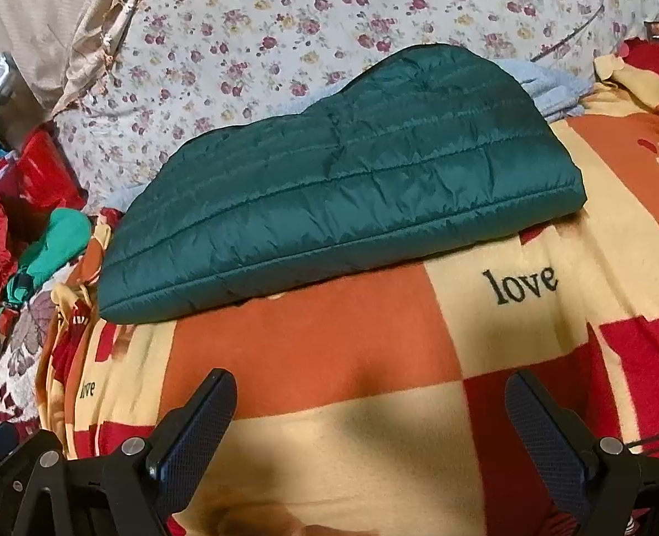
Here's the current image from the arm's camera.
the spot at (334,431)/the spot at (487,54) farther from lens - the spot at (487,54)
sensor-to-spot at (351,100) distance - 33.7 cm
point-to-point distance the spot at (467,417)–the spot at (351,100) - 32.0 cm
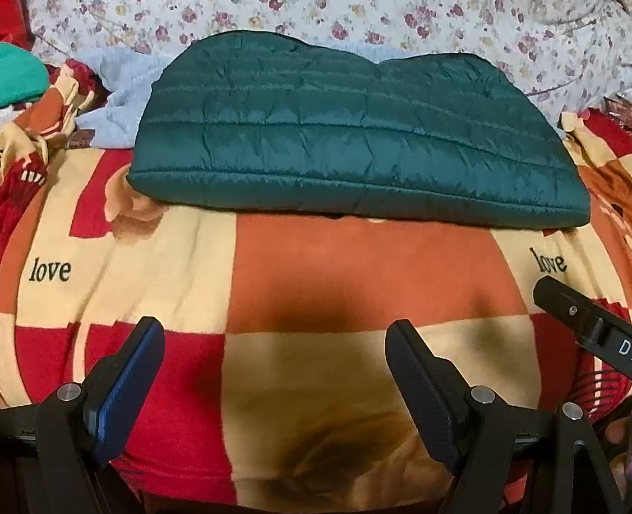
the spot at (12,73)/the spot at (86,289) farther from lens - the spot at (12,73)
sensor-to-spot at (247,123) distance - 25.1 cm
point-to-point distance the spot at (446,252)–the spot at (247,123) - 20.0 cm
